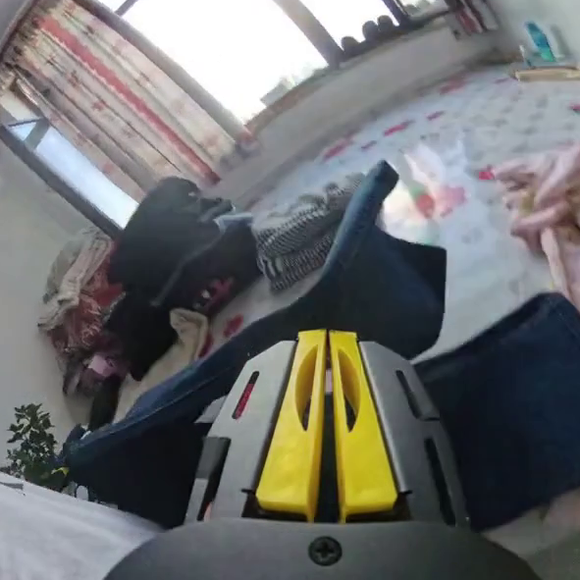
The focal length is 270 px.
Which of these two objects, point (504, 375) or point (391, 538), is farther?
point (504, 375)

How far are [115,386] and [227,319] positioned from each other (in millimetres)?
966

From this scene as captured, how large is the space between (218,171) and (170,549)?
202.4 centimetres

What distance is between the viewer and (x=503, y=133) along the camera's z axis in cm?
58.1

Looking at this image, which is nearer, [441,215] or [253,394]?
[253,394]

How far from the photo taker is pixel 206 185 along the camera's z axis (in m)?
1.863

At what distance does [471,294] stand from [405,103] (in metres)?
1.596

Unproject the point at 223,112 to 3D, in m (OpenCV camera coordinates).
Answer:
(-0.445, -1.162, 1.619)

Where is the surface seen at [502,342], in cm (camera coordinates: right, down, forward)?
(23.9, 5.1, 24.9)

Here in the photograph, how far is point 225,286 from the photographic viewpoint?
90.5cm

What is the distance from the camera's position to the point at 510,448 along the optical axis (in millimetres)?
177

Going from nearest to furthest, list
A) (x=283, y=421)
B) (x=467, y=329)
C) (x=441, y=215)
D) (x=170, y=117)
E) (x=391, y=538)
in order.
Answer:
(x=391, y=538), (x=283, y=421), (x=467, y=329), (x=441, y=215), (x=170, y=117)

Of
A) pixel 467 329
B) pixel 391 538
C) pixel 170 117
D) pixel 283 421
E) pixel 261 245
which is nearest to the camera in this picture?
pixel 391 538

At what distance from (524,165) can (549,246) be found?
0.712ft

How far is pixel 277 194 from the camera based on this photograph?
1.489 m

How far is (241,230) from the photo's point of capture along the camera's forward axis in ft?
2.764

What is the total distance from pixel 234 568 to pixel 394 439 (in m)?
0.051

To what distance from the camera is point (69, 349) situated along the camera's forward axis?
1.401m

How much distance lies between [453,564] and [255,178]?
196.9 cm

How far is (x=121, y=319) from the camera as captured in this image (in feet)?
3.180

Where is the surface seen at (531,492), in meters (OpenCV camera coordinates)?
(0.219, 0.173, 0.141)

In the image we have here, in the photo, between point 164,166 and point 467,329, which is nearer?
point 467,329

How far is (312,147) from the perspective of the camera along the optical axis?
1.684 metres
